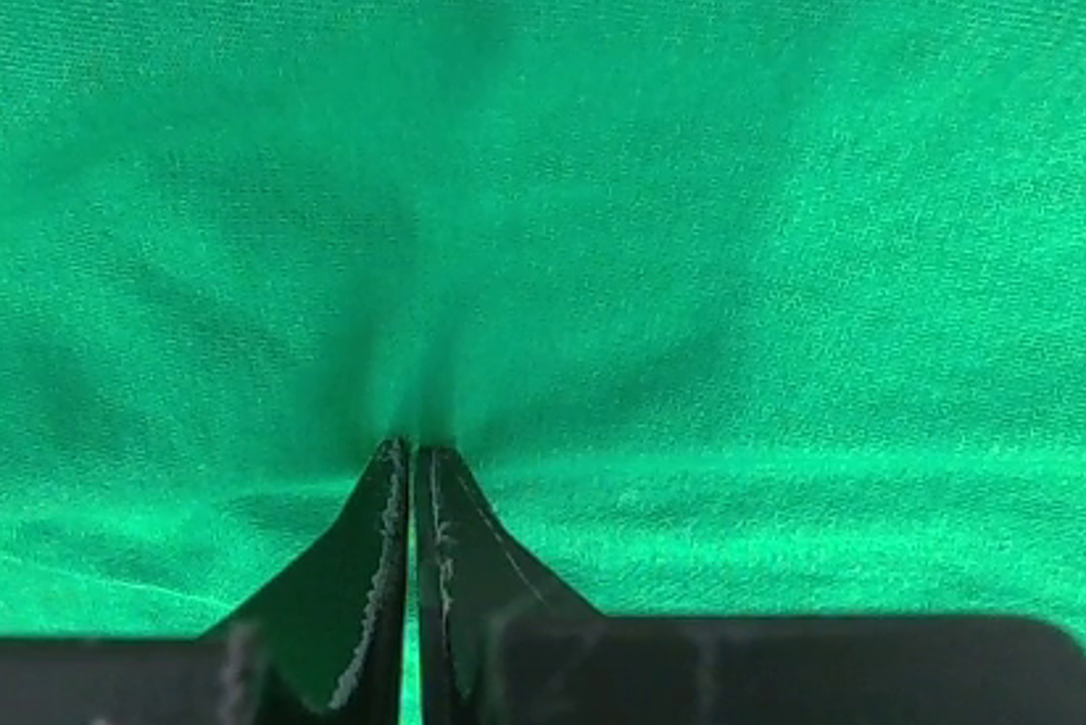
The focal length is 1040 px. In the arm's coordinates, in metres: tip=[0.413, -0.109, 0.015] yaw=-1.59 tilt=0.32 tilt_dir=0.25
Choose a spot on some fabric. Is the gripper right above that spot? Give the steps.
Fabric: at (818, 257)
Where the gripper would land: (419, 461)
Offset right in the picture ≈ 0.049 m
Offset up in the picture ≈ 0.037 m
Picture right, in the arm's axes = (cos(yaw), sin(yaw)) = (cos(-1.59), sin(-1.59)) = (-0.019, -1.000)
Picture up, in the arm's axes = (-sin(yaw), cos(yaw)) = (1.000, -0.019)
Move = offset right × picture right + offset up × picture up = 0.049 × (-0.019, -1.000) + 0.037 × (1.000, -0.019) = (0.036, -0.050) m
Target = tip + move = (0.413, -0.109) + (0.036, -0.050) = (0.449, -0.159) m
Length of the move = √(0.036² + (-0.050)²) = 0.062 m
Lined up (within 0.02 m)? 0.062 ≥ 0.02, so no
